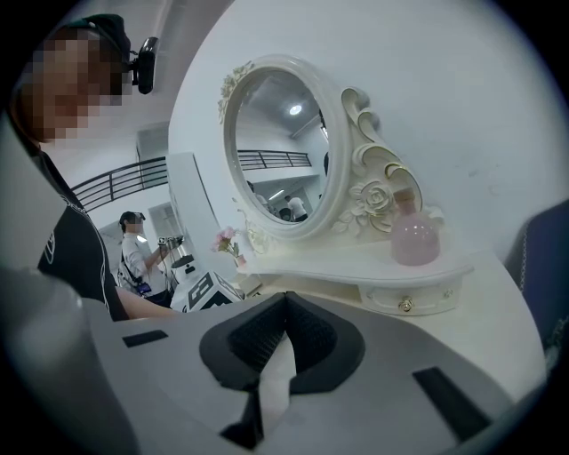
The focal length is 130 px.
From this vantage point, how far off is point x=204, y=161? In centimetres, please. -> 89 centimetres
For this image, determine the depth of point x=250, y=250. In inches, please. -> 31 inches
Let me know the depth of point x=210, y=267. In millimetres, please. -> 960 millimetres
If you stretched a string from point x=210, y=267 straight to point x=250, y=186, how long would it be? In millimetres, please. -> 769 millimetres
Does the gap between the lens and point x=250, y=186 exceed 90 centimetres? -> no
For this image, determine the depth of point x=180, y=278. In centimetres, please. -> 173 centimetres
